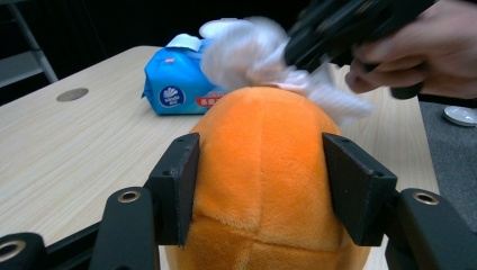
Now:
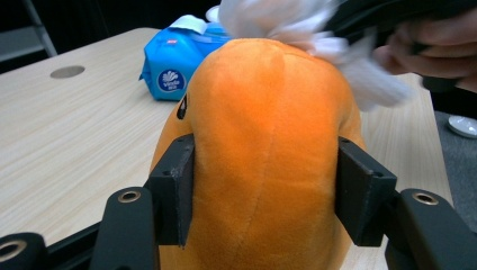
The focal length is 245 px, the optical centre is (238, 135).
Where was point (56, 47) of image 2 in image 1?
[55, 70]
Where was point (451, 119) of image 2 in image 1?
[447, 110]
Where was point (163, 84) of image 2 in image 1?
[164, 100]
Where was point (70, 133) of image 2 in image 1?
[81, 152]
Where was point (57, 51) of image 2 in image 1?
[57, 74]
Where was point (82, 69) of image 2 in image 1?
[86, 90]
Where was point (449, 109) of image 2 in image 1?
[444, 100]
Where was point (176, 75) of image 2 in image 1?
[175, 91]
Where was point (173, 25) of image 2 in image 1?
[170, 44]
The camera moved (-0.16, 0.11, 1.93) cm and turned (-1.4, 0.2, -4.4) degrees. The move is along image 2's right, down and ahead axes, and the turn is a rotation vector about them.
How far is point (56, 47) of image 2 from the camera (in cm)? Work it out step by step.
Match in image 1: (55, 70)
Lens distortion: small
With the camera's turn undone = (55, 70) rotated by (1.4, -0.2, 4.4) degrees = (58, 49)
Disparity in x = 58 − 56 = 2 px, too small to triangulate
Depth ≈ 169.3 cm
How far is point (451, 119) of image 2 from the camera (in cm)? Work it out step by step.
Match in image 1: (447, 110)
Lens distortion: small
With the camera's turn undone = (447, 110) rotated by (1.4, -0.2, 4.4) degrees = (447, 120)
Disparity in x = 447 − 451 = -4 px, too small to triangulate
Depth ≈ 130.3 cm
